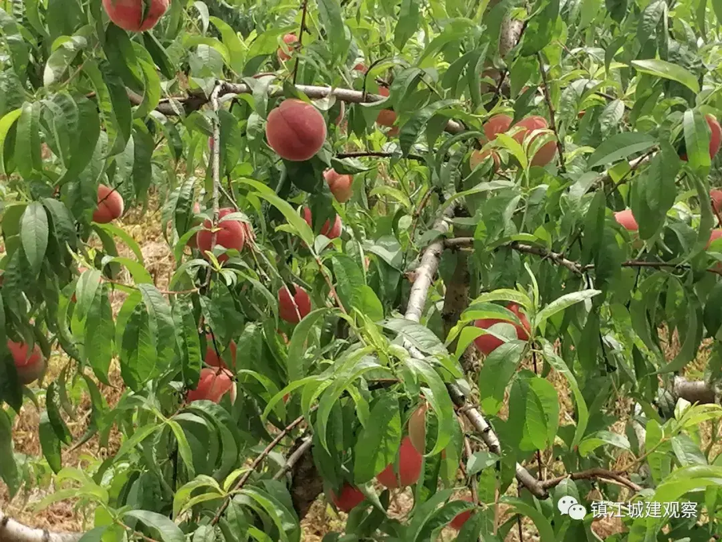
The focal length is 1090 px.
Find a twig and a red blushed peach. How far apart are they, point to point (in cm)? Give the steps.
Twig: pixel (272, 91), depth ≈ 139.6 cm
Red blushed peach: pixel (295, 130), depth ≈ 136.9 cm
Difference across the image ≈ 6.2 cm
Depth difference = 139.6 - 136.9 = 2.7 cm
Straight-line distance = sqrt(difference across the image^2 + depth difference^2) = sqrt(6.2^2 + 2.7^2) = 6.8 cm
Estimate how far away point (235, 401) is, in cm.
127.3
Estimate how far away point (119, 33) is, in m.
1.120
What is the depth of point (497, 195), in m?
1.288
